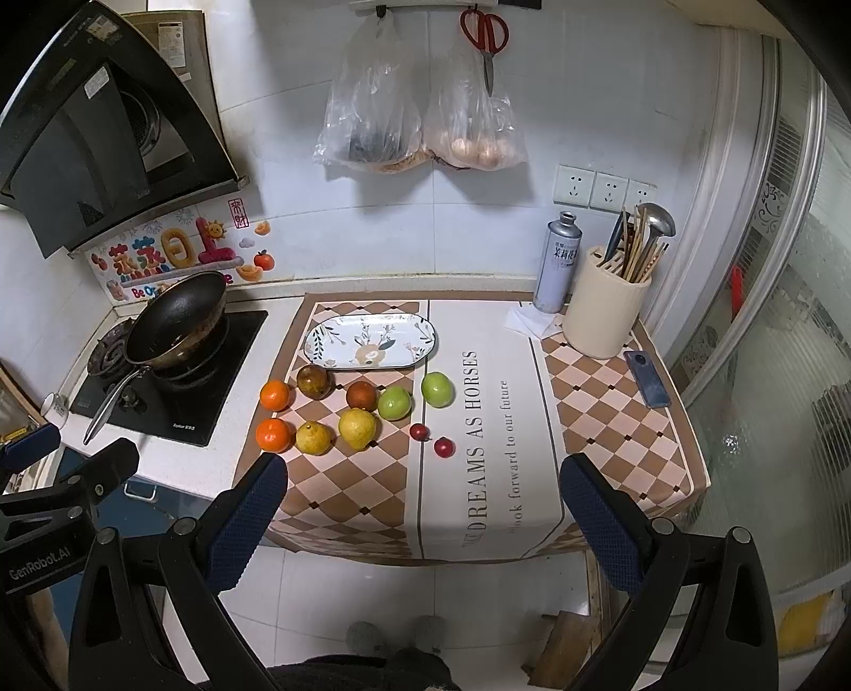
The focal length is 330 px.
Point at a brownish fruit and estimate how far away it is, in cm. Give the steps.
Position in the image: (311, 380)
Edges: (313, 364), (313, 398)
Size in the image = 398 - 364 = 34 px
True size ≈ 6.2 cm
Depth = focal length × true size / size in the image = 330 × 6.2 / 34 = 60.2 cm
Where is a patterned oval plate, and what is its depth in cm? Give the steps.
Position in the image: (356, 342)
Edges: (304, 343), (435, 340)
Size in the image = √((435 - 304)² + (343 - 340)²) = 131 px
True size ≈ 27.7 cm
Depth = focal length × true size / size in the image = 330 × 27.7 / 131 = 69.8 cm
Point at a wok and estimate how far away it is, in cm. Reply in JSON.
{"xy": [175, 322], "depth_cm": 66.6}
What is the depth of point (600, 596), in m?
0.84
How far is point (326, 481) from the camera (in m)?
0.49
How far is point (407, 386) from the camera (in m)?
0.61
